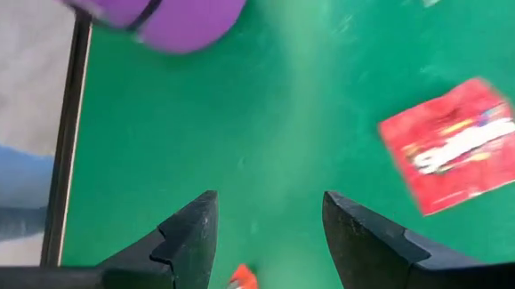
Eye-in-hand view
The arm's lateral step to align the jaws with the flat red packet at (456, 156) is 13 centimetres right.
